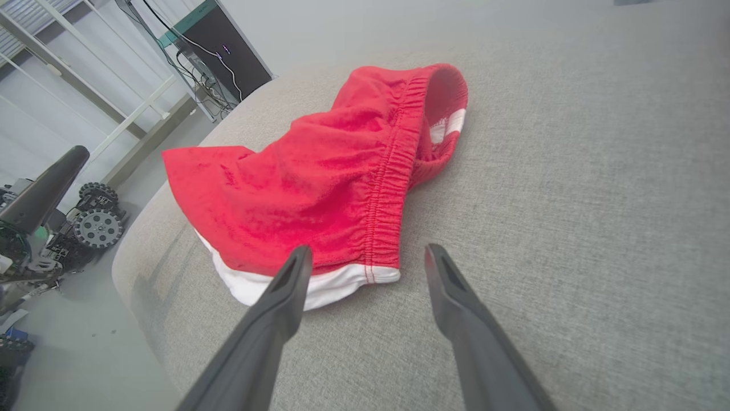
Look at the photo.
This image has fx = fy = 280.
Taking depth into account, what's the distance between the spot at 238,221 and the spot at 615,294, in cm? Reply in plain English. The Euclidean distance from the spot at 238,221 to the spot at 615,294 measures 20.9 cm.
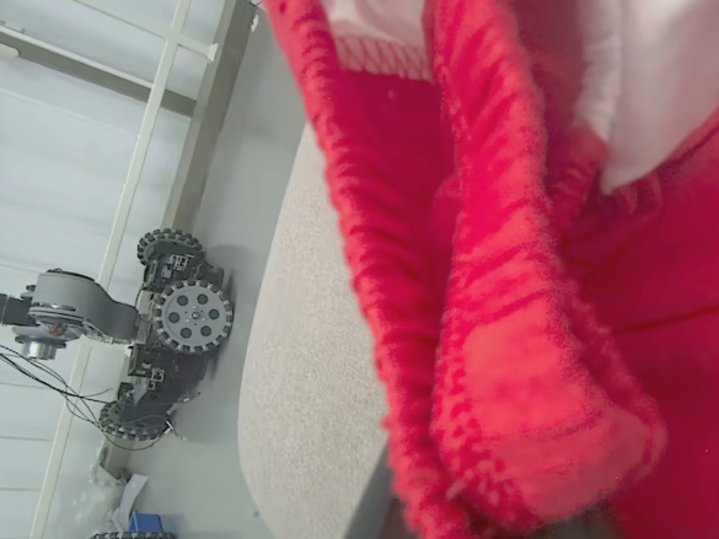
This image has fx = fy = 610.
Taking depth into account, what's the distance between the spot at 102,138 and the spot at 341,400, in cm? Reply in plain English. The Euclidean distance from the spot at 102,138 to the spot at 341,400 measures 218.2 cm.
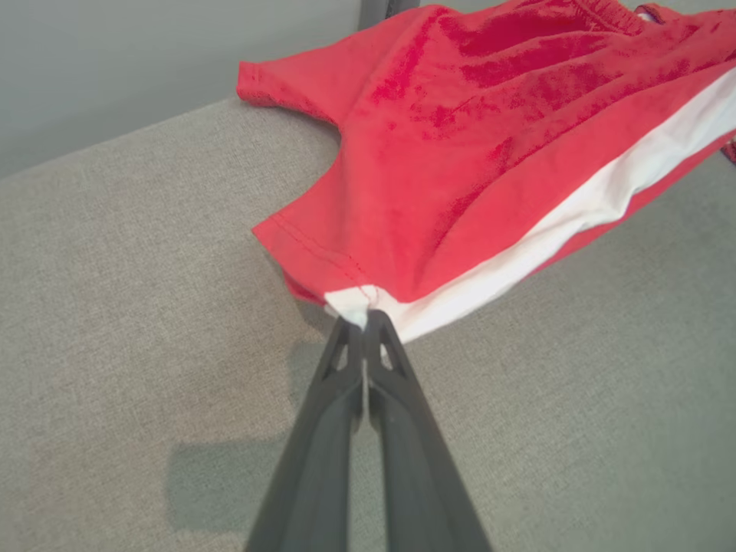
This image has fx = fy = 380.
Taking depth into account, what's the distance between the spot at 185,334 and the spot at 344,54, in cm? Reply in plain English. The Euclidean distance from the spot at 185,334 to the spot at 344,54 measures 24.8 cm.
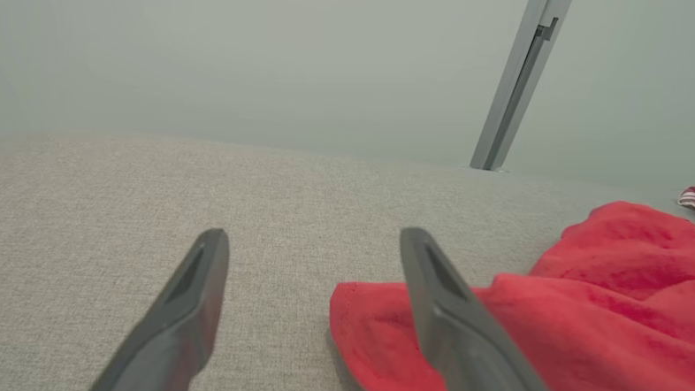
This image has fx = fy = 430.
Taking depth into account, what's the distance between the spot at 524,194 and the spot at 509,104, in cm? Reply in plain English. The Euclidean distance from the spot at 524,194 to the spot at 509,104 measures 38.2 cm.
